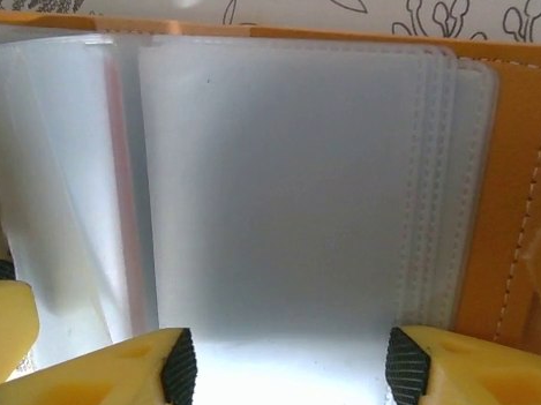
1. Find the depth of point (105, 175). (in metres)
I'd say 0.104 metres.
2. I want to know how far the holder at (519, 187) is from the camera. (in metres)
Somewhere near 0.076 metres.
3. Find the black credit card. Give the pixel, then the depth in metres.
I don't see a black credit card.
4. For this image, determine the depth of point (13, 43). (in metres)
Roughly 0.109 metres.
